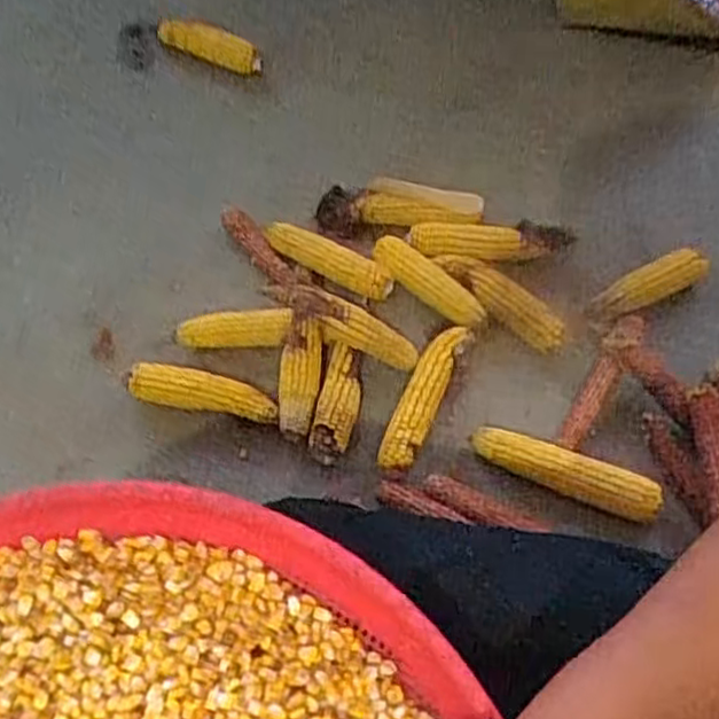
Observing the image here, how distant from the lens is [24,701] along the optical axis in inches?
16.99

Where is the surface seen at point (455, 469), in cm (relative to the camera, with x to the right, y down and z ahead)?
(11.1, 12.7, 90.8)

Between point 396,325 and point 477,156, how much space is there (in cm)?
27.0

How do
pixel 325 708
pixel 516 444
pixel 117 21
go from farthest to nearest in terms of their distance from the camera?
pixel 117 21, pixel 516 444, pixel 325 708

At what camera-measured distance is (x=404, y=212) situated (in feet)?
3.459

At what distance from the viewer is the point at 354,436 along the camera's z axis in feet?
3.091

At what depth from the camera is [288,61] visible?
43.44 inches

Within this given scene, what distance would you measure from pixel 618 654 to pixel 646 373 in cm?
65.0

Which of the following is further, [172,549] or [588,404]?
[588,404]

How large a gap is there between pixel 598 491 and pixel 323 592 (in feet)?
1.675

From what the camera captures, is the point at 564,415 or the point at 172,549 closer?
the point at 172,549

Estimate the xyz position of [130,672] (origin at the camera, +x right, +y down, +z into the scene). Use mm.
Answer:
(-128, 174, 431)

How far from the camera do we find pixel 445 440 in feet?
3.096

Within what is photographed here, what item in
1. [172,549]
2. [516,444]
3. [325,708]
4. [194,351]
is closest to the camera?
[325,708]

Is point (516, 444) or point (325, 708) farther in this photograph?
point (516, 444)

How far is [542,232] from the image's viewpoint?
104.6 centimetres

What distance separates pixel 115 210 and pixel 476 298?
522 mm

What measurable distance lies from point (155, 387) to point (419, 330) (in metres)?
0.338

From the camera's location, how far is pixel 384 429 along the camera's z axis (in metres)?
0.917

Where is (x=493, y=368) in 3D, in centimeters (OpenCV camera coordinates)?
(16.9, 1.2, 98.9)

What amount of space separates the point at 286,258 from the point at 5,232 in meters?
0.408

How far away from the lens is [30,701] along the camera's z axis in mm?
431

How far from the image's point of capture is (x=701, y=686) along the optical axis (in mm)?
321
